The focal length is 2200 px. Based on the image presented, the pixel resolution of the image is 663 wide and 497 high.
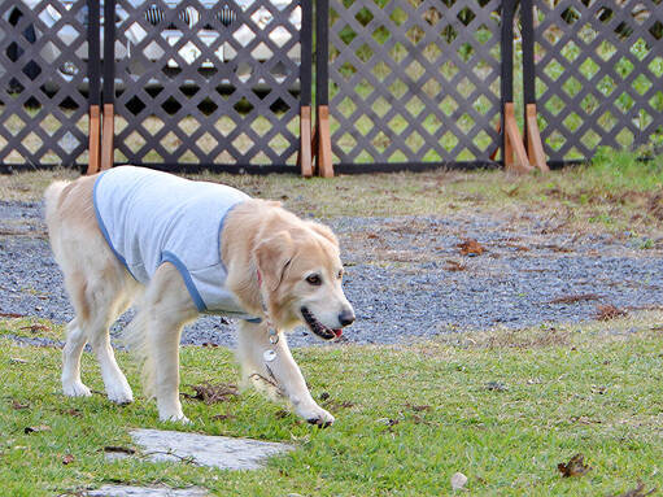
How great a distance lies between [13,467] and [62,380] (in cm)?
223

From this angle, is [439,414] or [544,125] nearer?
[439,414]

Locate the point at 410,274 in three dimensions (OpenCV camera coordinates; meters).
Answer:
(0.46, 0.15, 12.69)

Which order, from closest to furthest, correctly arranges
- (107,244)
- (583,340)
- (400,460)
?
1. (400,460)
2. (107,244)
3. (583,340)

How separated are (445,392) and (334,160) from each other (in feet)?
41.3

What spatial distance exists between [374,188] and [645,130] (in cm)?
344

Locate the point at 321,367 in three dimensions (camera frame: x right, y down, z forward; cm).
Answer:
(-4, 49, 905)

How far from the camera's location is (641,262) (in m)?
13.3

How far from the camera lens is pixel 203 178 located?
62.8 feet

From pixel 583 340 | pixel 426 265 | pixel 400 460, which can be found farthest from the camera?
pixel 426 265

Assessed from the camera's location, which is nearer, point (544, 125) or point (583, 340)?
point (583, 340)

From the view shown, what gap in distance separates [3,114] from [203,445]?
12993 millimetres

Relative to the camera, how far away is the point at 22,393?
26.1 ft

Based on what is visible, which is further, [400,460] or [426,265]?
[426,265]

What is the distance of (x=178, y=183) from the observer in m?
8.03

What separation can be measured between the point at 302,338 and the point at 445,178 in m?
9.60

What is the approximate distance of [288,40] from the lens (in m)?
19.8

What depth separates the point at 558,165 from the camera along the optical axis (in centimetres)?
2055

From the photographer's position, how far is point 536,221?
16.1 meters

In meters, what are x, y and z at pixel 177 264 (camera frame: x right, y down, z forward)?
(-0.51, 0.05, 7.29)

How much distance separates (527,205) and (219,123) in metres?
8.70

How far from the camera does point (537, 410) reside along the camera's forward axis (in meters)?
7.83

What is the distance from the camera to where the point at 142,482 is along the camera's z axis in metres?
6.00
